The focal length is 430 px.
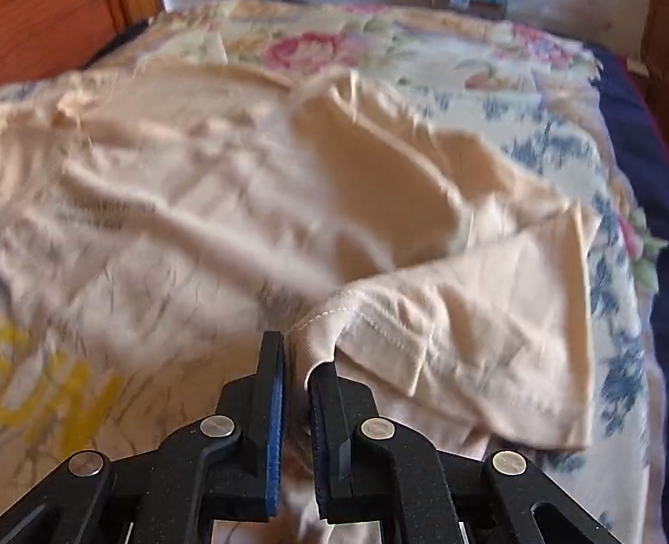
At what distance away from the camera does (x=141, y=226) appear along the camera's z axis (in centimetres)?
20.7

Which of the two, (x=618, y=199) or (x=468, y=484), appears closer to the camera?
(x=468, y=484)

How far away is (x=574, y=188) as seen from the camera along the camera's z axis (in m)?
0.222

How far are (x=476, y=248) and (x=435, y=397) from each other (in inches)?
2.78

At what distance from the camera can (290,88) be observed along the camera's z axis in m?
0.290

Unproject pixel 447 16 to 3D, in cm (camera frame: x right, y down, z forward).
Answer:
(35.3, -73.9, 106.0)

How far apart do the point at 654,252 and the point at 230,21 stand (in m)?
1.235

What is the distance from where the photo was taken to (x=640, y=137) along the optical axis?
70.7 centimetres

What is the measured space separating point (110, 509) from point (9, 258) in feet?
0.708

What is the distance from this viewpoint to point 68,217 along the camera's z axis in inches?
8.68

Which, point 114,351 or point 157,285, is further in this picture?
point 157,285

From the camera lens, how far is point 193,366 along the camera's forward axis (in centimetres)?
15.7

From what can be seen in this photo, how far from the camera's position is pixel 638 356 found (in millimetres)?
155

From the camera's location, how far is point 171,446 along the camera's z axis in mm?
71

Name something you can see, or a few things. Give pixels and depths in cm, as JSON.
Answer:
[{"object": "sleeve", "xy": [498, 316], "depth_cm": 15.3}]

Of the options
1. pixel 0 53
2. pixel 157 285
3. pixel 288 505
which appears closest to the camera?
pixel 288 505

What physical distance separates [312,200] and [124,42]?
1.210 meters

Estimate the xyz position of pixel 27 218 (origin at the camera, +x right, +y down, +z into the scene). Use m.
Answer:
(-0.196, -0.031, 0.220)
